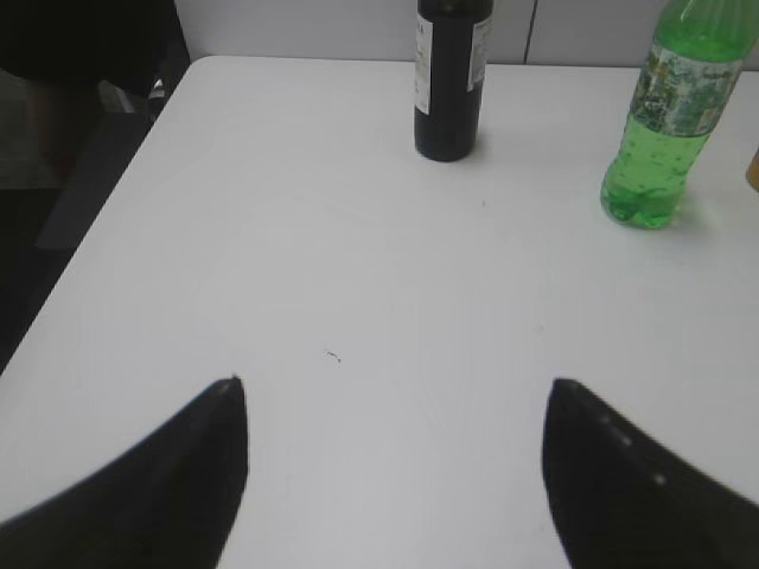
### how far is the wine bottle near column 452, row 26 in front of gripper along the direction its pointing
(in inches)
14.4

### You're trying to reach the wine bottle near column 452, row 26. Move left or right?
right

